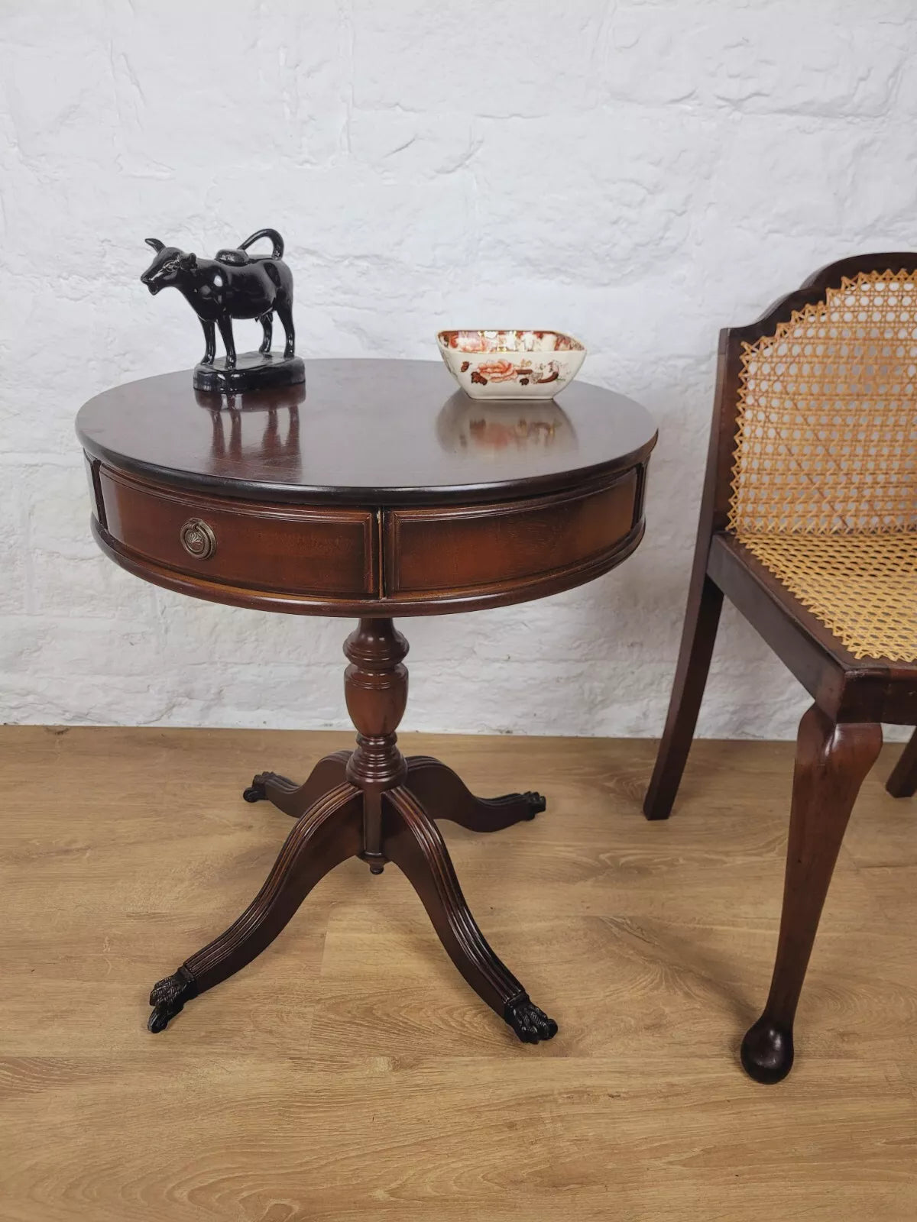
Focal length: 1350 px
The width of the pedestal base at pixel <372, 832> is 0.5 meters.
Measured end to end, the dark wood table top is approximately 0.5 meters.
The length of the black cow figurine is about 0.2 meters.
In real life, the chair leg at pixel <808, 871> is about 0.3 meters long.
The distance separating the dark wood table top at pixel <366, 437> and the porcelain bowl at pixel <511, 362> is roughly 0.2 meters.
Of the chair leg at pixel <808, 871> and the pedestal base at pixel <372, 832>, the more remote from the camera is the pedestal base.
